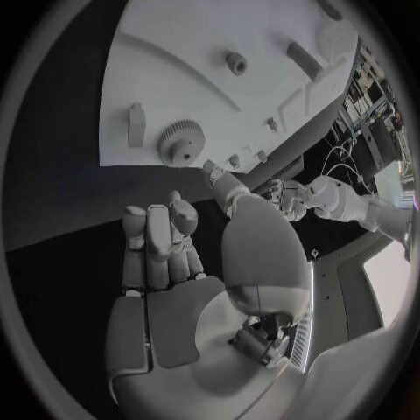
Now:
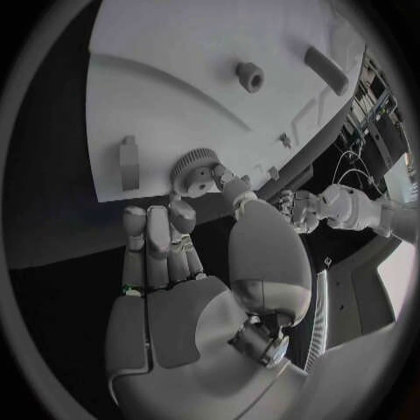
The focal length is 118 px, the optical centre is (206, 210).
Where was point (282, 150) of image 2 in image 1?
[269, 134]
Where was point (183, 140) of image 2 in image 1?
[179, 112]
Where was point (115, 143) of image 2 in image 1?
[124, 108]
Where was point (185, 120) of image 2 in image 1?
[182, 95]
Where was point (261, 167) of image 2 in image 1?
[249, 149]
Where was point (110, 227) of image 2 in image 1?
[106, 197]
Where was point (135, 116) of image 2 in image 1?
[142, 87]
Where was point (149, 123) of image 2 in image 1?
[152, 95]
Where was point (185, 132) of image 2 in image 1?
[181, 106]
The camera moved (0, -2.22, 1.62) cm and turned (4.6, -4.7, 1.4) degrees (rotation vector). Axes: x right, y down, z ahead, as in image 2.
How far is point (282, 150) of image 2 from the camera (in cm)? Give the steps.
In image 1: (269, 134)
Lens distortion: too large to triangulate
Depth by eye ≈ 20.6 cm
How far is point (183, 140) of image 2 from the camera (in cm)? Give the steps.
In image 1: (179, 112)
Lens distortion: too large to triangulate
Depth by eye ≈ 10.0 cm
